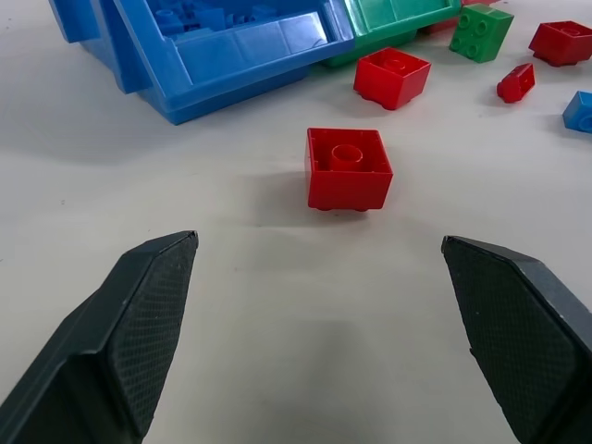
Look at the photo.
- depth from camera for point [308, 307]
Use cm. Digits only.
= 12.5
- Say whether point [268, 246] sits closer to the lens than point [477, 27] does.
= yes
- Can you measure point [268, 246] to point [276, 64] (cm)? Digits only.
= 10.5
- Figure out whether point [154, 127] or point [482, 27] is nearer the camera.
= point [154, 127]
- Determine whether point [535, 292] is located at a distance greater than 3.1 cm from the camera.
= yes
